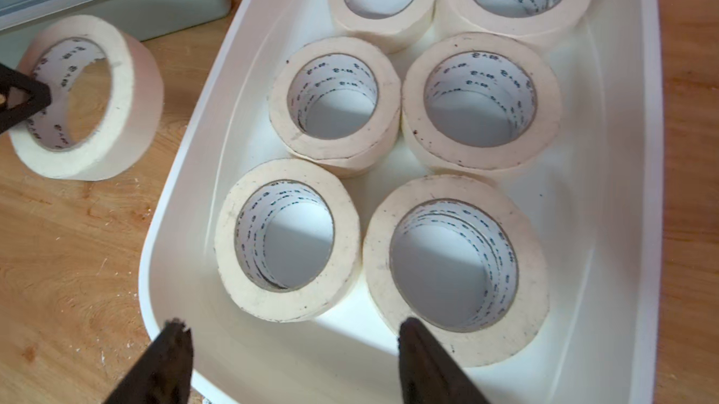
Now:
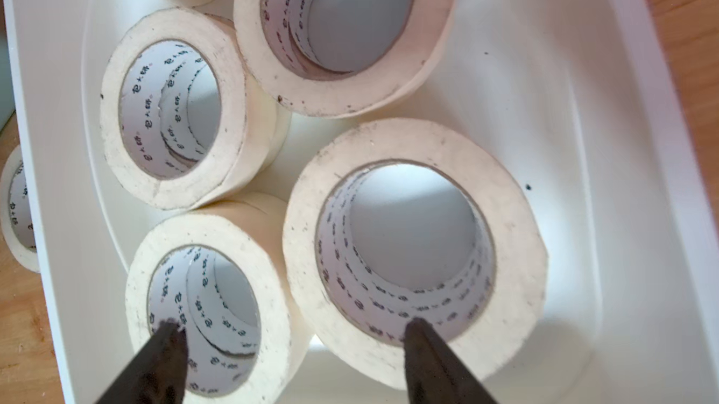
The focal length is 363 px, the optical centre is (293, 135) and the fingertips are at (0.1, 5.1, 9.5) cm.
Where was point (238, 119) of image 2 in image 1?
[381, 128]
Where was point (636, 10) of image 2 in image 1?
[654, 223]
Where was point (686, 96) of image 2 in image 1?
[658, 295]
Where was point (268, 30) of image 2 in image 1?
[424, 92]
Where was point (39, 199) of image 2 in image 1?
[208, 97]
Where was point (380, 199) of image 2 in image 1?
[425, 242]
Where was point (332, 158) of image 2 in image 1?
[434, 184]
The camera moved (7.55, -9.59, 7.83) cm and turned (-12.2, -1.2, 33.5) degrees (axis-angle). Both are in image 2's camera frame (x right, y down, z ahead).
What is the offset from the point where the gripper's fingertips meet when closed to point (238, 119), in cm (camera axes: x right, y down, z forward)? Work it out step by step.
Same point in image 1: (381, 128)
Lens distortion: small
Without the rotation = (381, 128) rotated by (12.2, 1.2, -33.5) degrees = (350, 1)
Parallax in y = 1 - 119 = -118 px
Pixels from centre = 1 - 135 = -134 px
Depth = (focal length · move down - pixels from centre · move ahead) / parallax = (363 · (-9.59) - (-134) · 7.83) / (-118) = (-3481.17 - (-1049.22)) / (-118) = -2431.95 / (-118) = 20.6 cm
Right of the camera = (x - centre x) · depth / focal length = (238 - 293) · 20.6 / 363 = -3.1 cm
Down from the camera = (y - centre y) · depth / focal length = (119 - 135) · 20.6 / 363 = -0.9 cm
From the fingertips = (right, down, depth) - fingertips = (-3.1, -0.9, 20.6) - (0.1, 5.1, 9.5) = (-3.2, -6.0, 11.1) cm
Between the fingers? no
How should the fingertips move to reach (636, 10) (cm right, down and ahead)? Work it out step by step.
Same point in image 1: (654, 223)
Lens distortion: small, but non-square pixels can throw off triangulation
Depth ≈ 12.5 cm
Right of the camera ≈ 11.9 cm
Down from the camera ≈ -4.0 cm
From the fingertips = (right, down, depth) - fingertips = (11.9, -4.0, 12.5) - (0.1, 5.1, 9.5) = (11.8, -9.1, 3.0) cm
Between the fingers? no
